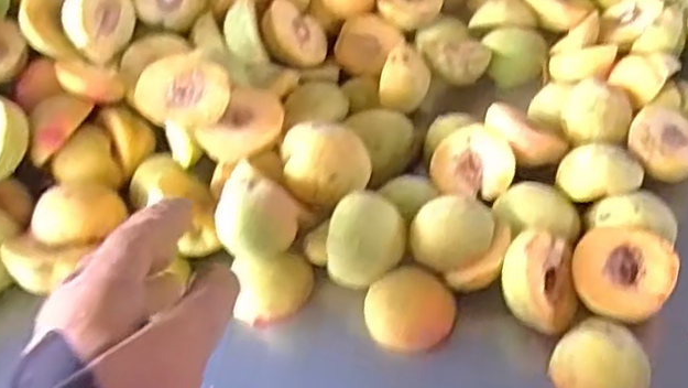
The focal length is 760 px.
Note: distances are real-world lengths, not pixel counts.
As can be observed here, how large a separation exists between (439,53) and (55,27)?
0.30 m

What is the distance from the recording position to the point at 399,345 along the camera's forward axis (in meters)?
0.50

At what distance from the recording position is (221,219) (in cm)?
52.8

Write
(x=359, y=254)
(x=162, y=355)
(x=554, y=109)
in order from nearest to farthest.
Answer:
(x=162, y=355)
(x=359, y=254)
(x=554, y=109)

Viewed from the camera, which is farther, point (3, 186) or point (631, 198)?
point (3, 186)

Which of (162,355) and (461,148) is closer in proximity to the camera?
(162,355)

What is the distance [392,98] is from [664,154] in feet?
0.71

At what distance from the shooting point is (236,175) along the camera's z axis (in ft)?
1.73

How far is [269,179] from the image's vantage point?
531 millimetres

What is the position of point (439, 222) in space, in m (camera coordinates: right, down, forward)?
(0.064, 0.019, 0.501)

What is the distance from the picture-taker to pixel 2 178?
0.59 m

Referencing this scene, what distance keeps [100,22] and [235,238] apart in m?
0.21

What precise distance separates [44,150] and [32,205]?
41mm

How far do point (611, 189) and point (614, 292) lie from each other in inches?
3.78

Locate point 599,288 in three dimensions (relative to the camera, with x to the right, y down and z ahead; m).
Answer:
(0.159, 0.059, 0.461)

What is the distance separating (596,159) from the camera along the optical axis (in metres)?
0.54

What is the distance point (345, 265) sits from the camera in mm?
510

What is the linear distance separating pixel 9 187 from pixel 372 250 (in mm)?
274

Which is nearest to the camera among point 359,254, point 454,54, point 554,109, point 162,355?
point 162,355

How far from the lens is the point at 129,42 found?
24.51 inches

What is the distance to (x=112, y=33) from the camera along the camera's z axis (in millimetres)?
613

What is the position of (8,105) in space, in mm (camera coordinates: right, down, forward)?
(-241, -65, 588)
